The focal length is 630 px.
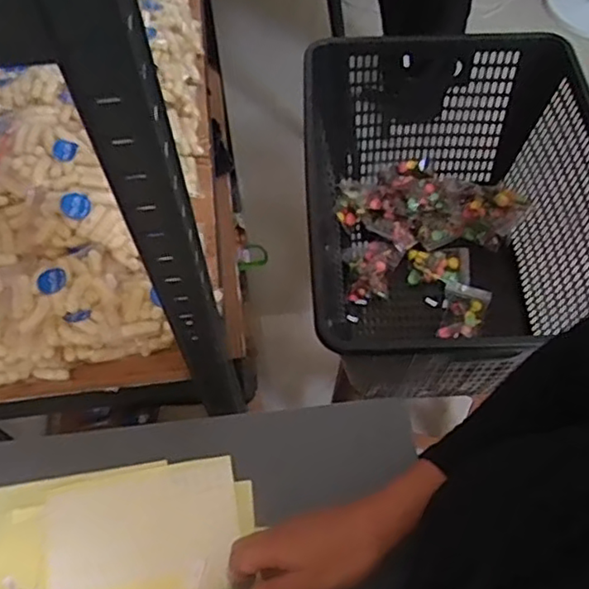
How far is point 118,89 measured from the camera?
326mm

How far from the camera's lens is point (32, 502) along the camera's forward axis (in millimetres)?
541

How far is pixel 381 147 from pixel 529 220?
0.281 m

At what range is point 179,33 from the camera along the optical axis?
2.674 feet

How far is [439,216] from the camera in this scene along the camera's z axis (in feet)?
3.535

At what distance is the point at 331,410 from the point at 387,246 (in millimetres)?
550

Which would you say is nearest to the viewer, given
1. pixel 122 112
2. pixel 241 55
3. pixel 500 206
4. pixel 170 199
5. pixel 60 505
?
pixel 122 112

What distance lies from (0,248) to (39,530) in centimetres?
27.6

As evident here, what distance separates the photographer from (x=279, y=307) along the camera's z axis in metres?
1.969

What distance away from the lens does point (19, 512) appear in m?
0.539

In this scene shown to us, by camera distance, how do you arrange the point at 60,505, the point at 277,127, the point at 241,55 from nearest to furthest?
1. the point at 60,505
2. the point at 241,55
3. the point at 277,127

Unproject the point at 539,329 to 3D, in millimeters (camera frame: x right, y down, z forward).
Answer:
(391, 56, 989)

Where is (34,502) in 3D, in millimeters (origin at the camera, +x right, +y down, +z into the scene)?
(-220, 177, 541)

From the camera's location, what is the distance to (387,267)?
106.4 cm

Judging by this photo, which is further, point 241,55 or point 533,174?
point 241,55

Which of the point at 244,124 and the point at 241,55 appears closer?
the point at 241,55

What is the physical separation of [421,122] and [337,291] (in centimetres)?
32.1

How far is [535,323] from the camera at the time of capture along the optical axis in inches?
39.94

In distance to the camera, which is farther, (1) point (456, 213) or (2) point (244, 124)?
(2) point (244, 124)

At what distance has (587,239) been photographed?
89.8cm

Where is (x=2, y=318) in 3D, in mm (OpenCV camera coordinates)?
(-277, 23, 614)

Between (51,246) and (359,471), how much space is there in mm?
370

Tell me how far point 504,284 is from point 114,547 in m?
0.765
